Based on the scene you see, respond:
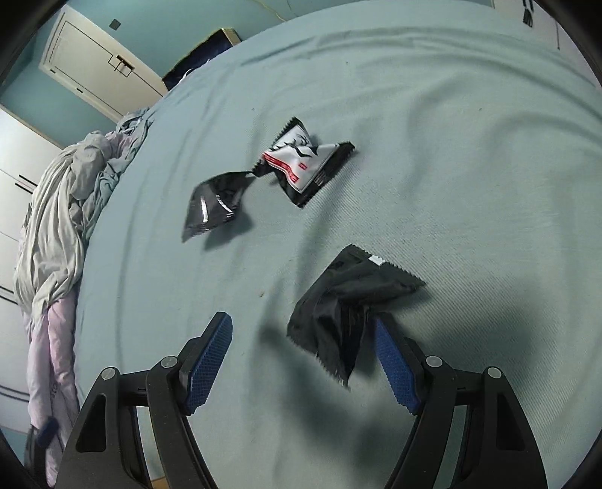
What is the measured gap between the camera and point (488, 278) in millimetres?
95

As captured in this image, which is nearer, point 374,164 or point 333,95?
point 374,164

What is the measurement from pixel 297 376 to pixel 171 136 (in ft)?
1.430

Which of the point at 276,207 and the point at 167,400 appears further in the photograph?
the point at 276,207

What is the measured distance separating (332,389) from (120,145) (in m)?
0.860

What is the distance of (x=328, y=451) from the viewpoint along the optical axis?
0.102 metres

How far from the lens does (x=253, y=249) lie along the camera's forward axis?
0.168m

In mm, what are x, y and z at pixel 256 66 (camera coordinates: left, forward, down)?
(76, 294, -322)

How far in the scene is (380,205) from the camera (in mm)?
135

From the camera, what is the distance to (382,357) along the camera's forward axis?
0.311 ft

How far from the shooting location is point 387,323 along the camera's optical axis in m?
0.098

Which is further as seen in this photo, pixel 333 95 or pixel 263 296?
pixel 333 95

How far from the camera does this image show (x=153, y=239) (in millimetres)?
244

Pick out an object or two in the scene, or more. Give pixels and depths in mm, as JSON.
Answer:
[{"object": "black packet", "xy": [347, 304], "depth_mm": 105}]

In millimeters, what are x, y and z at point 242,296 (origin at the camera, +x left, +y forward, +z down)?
(41, 160, 29)

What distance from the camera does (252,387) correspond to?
136mm

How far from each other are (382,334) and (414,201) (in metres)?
0.082

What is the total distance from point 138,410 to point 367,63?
485 mm
